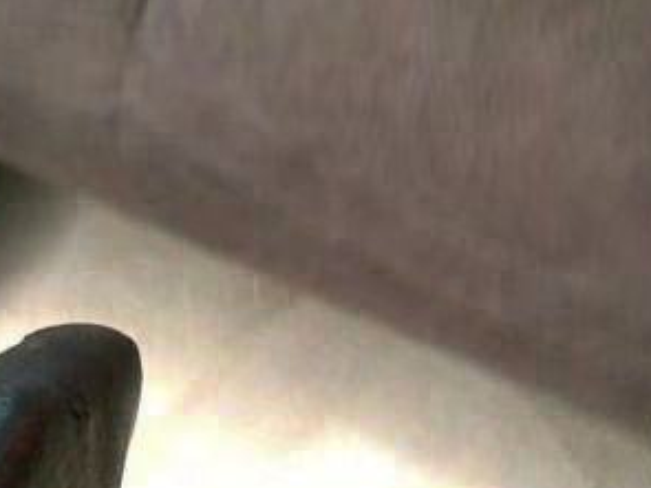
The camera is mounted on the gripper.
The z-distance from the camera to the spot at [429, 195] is 0.311 m.
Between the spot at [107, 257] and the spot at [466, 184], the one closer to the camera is the spot at [466, 184].
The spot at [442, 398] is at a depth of 0.675 m.
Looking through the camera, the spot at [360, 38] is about 0.307 m away.
